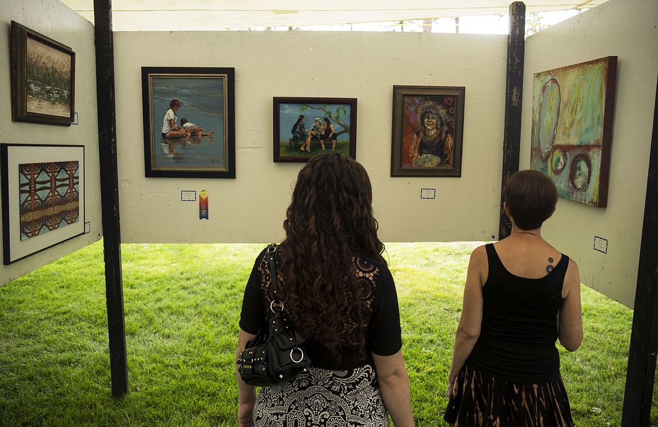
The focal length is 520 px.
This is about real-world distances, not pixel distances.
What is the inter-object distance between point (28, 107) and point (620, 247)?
10.6 feet

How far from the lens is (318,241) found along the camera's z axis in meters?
1.75

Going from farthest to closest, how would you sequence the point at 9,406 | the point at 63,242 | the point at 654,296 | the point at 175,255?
the point at 175,255 > the point at 9,406 > the point at 63,242 > the point at 654,296

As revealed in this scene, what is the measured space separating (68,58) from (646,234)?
130 inches

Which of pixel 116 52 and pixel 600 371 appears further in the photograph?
pixel 600 371

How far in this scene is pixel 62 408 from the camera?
163 inches

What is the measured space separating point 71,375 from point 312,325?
3.85 m

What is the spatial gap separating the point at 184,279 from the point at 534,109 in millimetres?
5581

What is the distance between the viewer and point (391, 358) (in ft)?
6.10

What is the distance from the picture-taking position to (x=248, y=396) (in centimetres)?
204

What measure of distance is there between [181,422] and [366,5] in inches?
161

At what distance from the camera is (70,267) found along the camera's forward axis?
26.8 ft

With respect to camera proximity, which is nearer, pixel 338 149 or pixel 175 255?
pixel 338 149

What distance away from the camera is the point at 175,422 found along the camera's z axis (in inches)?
155

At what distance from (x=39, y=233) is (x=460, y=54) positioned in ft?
9.64

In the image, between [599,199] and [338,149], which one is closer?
[599,199]

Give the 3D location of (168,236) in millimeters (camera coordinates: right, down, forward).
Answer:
(-1165, 164, 3770)

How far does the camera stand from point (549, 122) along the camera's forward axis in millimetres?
3326

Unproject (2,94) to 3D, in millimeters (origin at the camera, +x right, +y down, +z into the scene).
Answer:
(-1630, -592, 2584)

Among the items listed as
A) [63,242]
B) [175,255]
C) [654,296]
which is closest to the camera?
[654,296]

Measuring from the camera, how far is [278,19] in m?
5.92

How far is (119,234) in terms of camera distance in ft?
12.0

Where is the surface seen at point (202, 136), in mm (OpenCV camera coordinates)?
(-886, -541, 3633)
